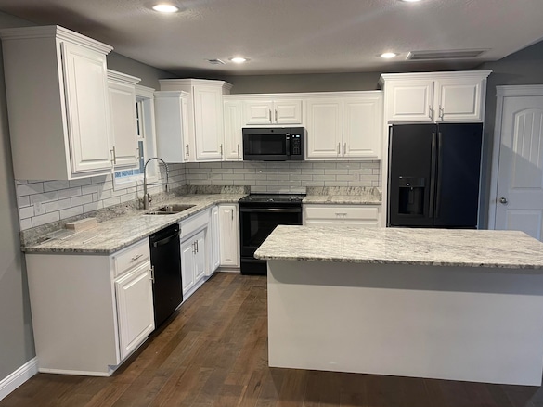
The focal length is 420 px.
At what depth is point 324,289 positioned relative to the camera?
108 inches

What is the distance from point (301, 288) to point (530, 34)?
266 centimetres

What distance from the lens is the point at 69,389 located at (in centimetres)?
269

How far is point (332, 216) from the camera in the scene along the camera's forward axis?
15.6 ft

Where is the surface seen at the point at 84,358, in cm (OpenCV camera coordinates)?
(-124, 104, 284)

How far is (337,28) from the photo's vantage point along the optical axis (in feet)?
10.0

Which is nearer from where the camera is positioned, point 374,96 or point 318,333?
point 318,333

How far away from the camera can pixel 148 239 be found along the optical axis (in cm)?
322

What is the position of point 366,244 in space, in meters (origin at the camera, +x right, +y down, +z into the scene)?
(0.61, 0.27, 2.73)

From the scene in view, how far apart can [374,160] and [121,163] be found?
2.99 meters

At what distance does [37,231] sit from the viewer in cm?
290

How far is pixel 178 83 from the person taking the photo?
15.5 ft

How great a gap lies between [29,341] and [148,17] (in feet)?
7.47

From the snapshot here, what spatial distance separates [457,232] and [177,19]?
8.04 ft

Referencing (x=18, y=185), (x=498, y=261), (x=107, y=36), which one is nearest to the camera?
(x=498, y=261)

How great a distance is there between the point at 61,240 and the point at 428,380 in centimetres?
259

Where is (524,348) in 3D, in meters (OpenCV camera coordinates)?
(1.57, 0.90, 2.58)

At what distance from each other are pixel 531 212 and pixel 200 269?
3608mm

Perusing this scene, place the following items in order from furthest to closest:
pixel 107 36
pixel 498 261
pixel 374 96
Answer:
pixel 374 96, pixel 107 36, pixel 498 261

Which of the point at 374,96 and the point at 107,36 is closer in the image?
the point at 107,36

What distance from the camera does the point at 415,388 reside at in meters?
2.61

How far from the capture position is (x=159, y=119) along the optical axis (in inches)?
183

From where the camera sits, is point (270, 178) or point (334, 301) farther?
point (270, 178)
